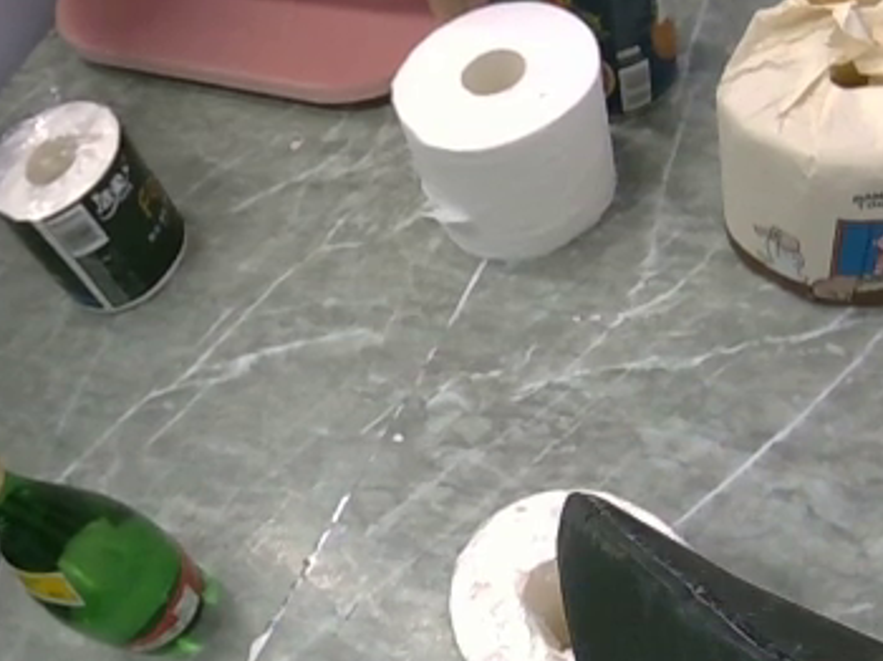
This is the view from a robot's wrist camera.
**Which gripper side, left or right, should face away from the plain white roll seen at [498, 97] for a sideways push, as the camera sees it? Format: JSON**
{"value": "left"}

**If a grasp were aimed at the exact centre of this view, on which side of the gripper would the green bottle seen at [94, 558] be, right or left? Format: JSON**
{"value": "left"}

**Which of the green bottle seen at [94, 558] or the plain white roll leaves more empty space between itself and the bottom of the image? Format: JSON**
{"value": "the plain white roll"}

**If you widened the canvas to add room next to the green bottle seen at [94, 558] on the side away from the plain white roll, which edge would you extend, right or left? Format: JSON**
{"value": "left"}

